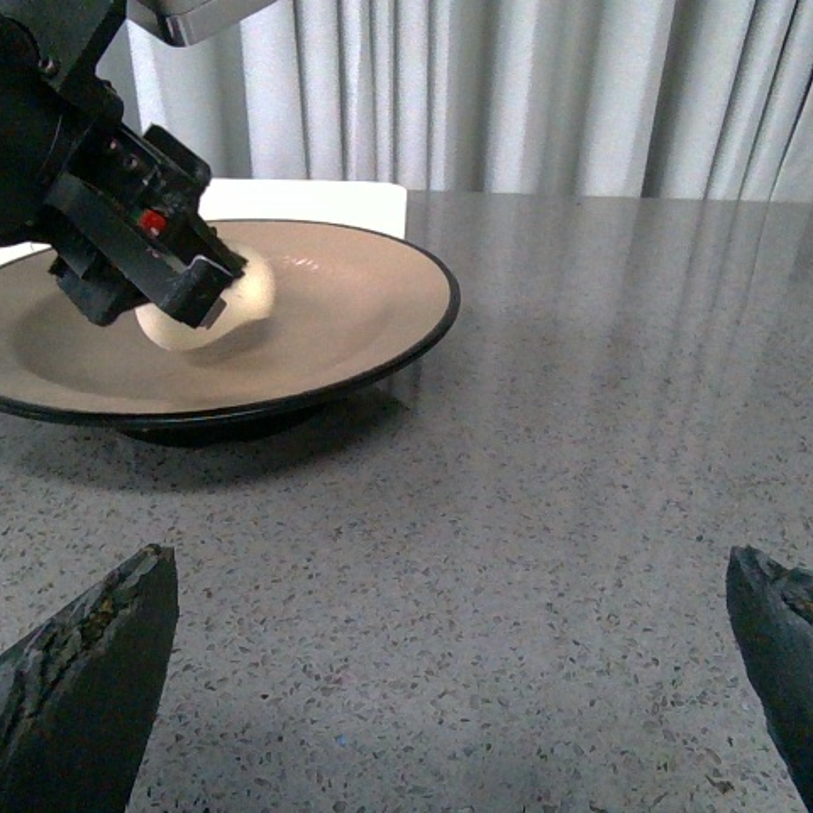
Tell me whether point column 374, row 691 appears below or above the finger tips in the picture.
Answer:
below
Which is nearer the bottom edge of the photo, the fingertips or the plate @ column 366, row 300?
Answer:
the fingertips
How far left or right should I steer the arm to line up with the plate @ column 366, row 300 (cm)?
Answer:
left 1.7
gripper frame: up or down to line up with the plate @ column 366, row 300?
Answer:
down
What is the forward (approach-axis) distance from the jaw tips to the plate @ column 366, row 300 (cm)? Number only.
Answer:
24.5
